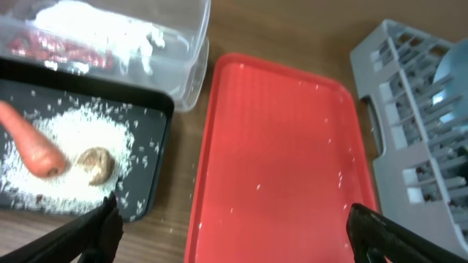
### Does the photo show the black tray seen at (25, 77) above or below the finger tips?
above

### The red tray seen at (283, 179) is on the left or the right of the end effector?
right

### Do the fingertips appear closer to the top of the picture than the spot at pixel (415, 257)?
yes

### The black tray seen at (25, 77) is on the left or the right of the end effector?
left

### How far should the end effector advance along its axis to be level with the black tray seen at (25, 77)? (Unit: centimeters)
25.6 cm

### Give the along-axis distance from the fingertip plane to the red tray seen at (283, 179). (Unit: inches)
9.4 in

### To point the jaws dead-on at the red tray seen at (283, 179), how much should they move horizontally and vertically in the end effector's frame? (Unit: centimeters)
7.9 cm right / 16.3 cm down

